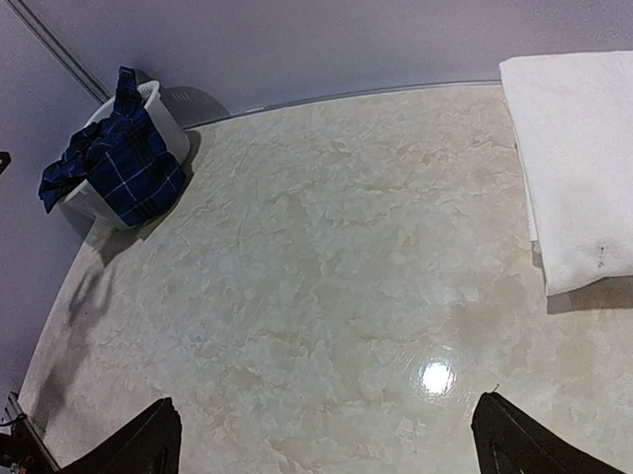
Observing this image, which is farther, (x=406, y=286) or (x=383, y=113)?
(x=383, y=113)

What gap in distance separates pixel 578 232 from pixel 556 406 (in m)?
0.136

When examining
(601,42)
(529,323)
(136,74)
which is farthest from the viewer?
(136,74)

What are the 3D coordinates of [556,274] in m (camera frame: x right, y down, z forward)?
(0.178, 0.028, 0.221)

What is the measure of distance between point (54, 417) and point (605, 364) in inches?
29.70

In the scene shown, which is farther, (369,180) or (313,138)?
(313,138)

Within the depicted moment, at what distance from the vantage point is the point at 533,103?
26.0 centimetres

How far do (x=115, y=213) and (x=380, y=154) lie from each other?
0.436m

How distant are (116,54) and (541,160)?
2.579ft

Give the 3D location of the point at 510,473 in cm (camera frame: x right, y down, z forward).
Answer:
(5.3, 6.5, 7.2)

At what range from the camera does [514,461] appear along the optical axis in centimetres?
6.7

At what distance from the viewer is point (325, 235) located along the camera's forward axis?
40.0 centimetres

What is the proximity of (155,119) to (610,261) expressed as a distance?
0.643 m

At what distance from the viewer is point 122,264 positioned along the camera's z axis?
22.16 inches

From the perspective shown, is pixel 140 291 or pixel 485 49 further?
pixel 140 291

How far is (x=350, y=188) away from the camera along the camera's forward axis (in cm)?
42.4

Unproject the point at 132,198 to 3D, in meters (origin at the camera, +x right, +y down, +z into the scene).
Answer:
(-0.294, -0.063, 0.516)

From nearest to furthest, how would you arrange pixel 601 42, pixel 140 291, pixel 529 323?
pixel 529 323 < pixel 601 42 < pixel 140 291

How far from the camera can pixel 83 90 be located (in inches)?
27.58

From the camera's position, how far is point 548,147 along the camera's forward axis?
0.244 metres

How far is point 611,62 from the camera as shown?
22.9 centimetres

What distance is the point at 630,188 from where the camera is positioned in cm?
19.2

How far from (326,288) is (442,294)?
119 millimetres
